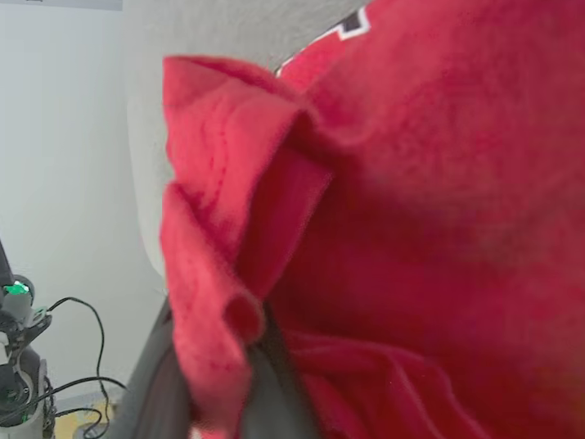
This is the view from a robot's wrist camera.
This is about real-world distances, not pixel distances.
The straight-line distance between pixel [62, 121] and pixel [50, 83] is 8 centimeters.
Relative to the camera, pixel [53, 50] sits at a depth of 73 centimeters.
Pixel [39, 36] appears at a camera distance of 72 centimeters.
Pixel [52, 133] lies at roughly 72 centimeters from the camera.
